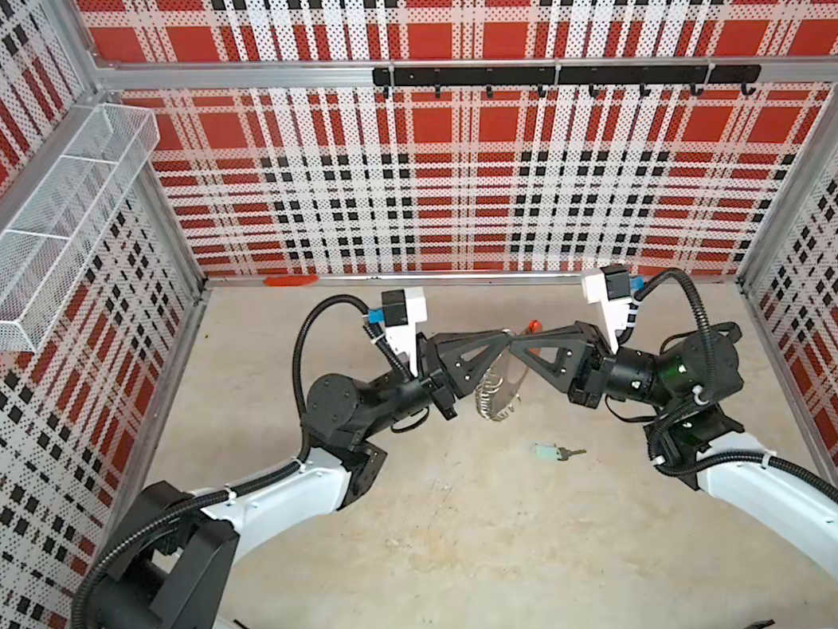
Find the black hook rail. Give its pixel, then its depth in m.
(749, 77), 0.909 m
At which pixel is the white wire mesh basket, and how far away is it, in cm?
(9, 308), 69.3 cm
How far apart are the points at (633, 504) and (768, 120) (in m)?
0.696
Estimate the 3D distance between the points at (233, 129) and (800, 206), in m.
1.044
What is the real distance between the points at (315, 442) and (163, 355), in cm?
69.1
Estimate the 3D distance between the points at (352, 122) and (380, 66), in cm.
13.3
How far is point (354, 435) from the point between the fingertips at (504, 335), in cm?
20.0
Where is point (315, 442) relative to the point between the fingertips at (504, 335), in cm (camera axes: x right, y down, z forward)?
-21.0, 11.8, -1.9
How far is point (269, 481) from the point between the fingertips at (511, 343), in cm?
29.1
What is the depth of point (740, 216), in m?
1.170
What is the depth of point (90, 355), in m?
0.931
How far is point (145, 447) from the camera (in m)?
1.041
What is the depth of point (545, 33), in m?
0.898
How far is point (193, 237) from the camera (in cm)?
120.8
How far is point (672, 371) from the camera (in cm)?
59.5
